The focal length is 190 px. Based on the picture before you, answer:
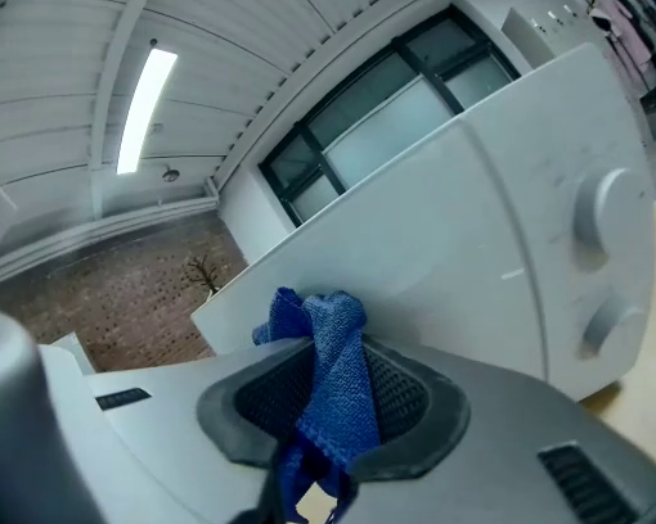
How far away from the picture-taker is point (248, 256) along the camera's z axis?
11.044 ft

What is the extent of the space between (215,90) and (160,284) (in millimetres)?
2451

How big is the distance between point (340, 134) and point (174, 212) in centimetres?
267.9

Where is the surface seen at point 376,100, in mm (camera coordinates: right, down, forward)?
(607, -2051, 1950)

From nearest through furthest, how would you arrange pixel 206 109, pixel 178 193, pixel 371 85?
pixel 206 109
pixel 371 85
pixel 178 193

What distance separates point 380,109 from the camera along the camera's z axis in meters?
1.935

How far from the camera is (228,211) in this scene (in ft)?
10.430

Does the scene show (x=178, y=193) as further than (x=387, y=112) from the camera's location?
Yes

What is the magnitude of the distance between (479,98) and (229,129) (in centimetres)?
312.8

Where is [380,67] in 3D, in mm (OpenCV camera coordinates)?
(648, -2465, 1721)

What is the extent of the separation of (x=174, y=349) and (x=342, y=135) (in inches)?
139.15

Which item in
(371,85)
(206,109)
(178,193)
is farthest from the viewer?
(178,193)

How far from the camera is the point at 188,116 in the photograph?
150.7cm

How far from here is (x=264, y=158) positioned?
111.46 inches

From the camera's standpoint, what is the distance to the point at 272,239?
2.962 m

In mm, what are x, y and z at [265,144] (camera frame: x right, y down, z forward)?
(-938, -1712, 2492)

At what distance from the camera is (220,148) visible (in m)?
2.357

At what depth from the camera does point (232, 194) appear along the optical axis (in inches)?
117.72

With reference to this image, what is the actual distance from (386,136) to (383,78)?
0.802 m

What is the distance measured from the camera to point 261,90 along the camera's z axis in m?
1.765

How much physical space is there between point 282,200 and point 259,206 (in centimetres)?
37.0

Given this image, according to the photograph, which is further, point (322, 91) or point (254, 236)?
point (254, 236)

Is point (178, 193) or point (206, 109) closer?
point (206, 109)
